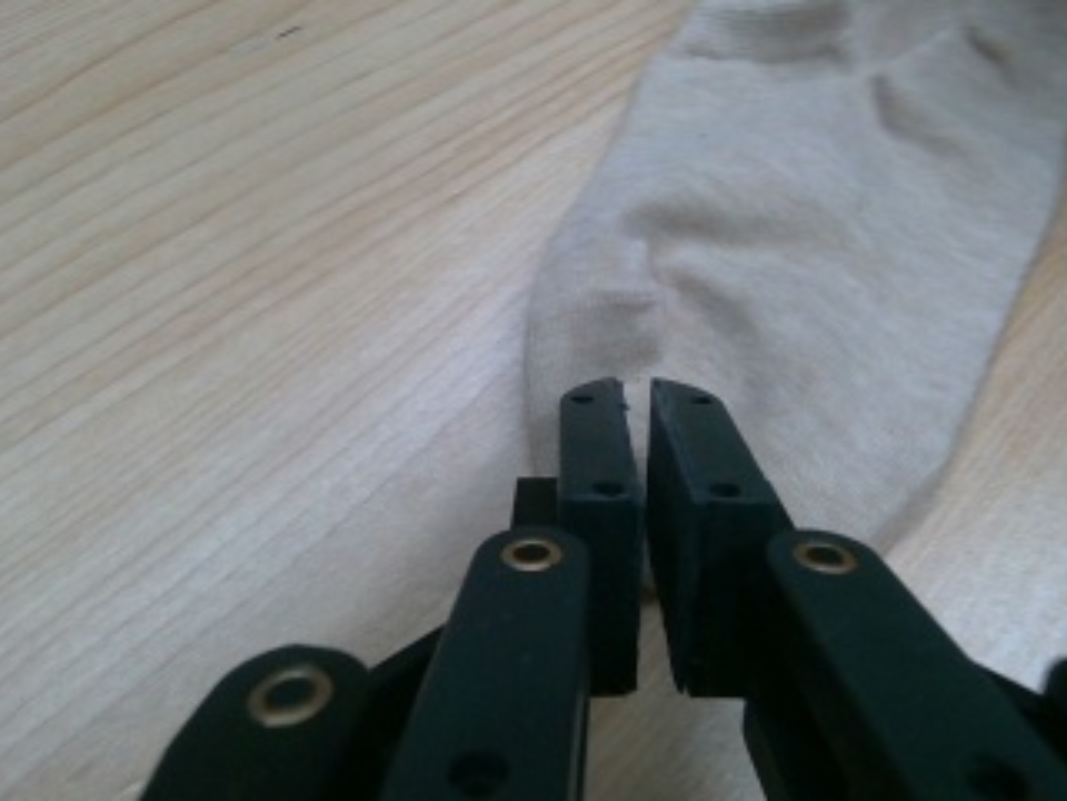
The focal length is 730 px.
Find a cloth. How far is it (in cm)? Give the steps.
Pixel: (795, 241)
Opposite edges: (601, 165), (1011, 296)
Span in pixels = sqrt((1011 - 601)^2 + (296 - 165)^2) = 430 px
Physical span: about 8.2 cm
Depth = focal length * physical span / span in pixels = 730 * 8.2 / 430 = 13.9 cm
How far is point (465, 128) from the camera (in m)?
0.15
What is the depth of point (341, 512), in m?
0.11
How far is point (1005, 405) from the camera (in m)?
0.12
